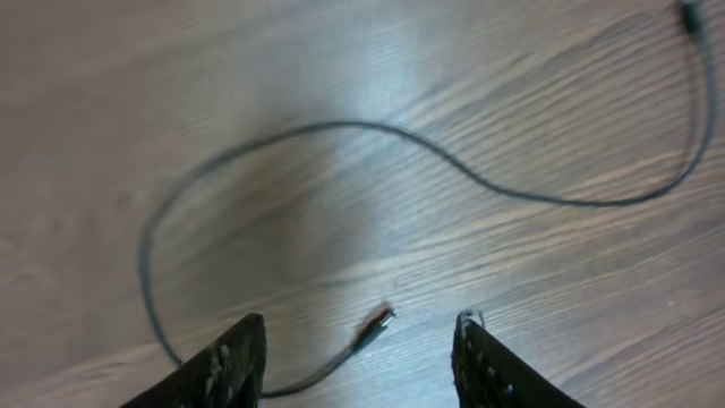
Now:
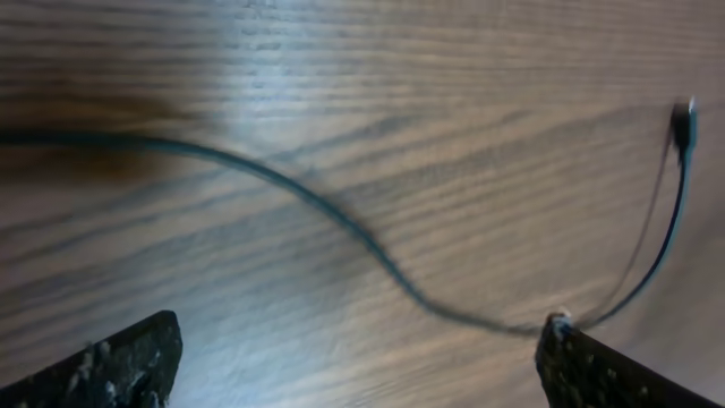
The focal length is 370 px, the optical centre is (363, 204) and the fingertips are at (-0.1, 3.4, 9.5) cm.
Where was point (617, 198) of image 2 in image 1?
[644, 88]
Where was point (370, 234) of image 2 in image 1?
[443, 149]
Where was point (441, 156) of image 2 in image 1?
[472, 98]
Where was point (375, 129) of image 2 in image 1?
[428, 95]
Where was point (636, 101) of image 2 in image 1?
[627, 13]
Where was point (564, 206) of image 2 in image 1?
[586, 106]
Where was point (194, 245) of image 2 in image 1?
[356, 169]
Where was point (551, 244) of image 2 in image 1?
[585, 135]
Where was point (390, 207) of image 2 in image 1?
[450, 132]
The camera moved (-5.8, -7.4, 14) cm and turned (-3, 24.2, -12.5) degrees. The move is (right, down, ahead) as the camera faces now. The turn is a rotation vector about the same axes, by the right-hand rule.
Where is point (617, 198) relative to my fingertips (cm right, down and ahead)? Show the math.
In image 1: (644, 88)
Lens distortion: small
With the camera's turn undone = (644, 88) rotated by (3, -24.2, 12.5) degrees = (467, 128)
Shift in x = 467 - 617 = -150 px
Pixels from centre = 467 - 363 = 104 px
Depth = (focal length · move right - pixels from centre · move ahead) / shift = (370 · (-5.8) - 104 · 14) / (-150) = (-2146 - 1456) / (-150) = -3602 / (-150) = 24.0 cm
Right of the camera ≈ 16.7 cm
Down from the camera ≈ -0.4 cm
Offset = (right, down, depth) - fingertips = (16.7, -0.4, 24.0) - (-0.1, 3.4, 9.5) = (16.8, -3.8, 14.5) cm
Between the fingers? no
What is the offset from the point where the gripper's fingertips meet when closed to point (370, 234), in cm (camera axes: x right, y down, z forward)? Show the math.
In image 1: (443, 149)
Lens distortion: small
With the camera's turn undone = (443, 149) rotated by (3, -24.2, 12.5) degrees = (298, 131)
Shift in y = 131 - 234 = -103 px
Pixels from centre = 131 - 204 = -73 px
Depth = (focal length · move down - pixels from centre · move ahead) / shift = (370 · (-7.4) - (-73) · 14) / (-103) = (-2738 - (-1022)) / (-103) = -1716 / (-103) = 16.7 cm
Right of the camera = (x - centre x) · depth / focal length = (370 - 363) · 16.7 / 370 = 0.3 cm
Down from the camera = (y - centre y) · depth / focal length = (234 - 204) · 16.7 / 370 = 1.4 cm
Offset = (right, down, depth) - fingertips = (0.3, 1.4, 16.7) - (-0.1, 3.4, 9.5) = (0.4, -2.0, 7.2) cm
Between the fingers? no
